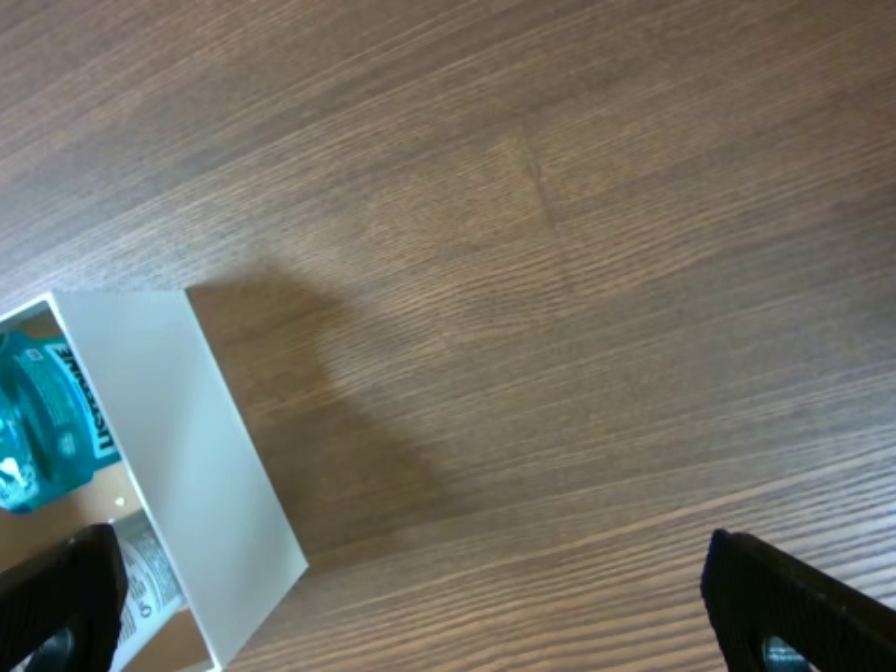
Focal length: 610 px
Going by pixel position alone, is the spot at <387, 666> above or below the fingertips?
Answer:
Below.
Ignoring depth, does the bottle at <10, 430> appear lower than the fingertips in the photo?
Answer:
No.
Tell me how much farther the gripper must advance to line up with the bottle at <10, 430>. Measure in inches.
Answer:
Approximately 4.9 in.
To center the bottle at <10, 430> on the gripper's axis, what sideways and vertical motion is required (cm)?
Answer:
Left: 16.5 cm / down: 6.1 cm.
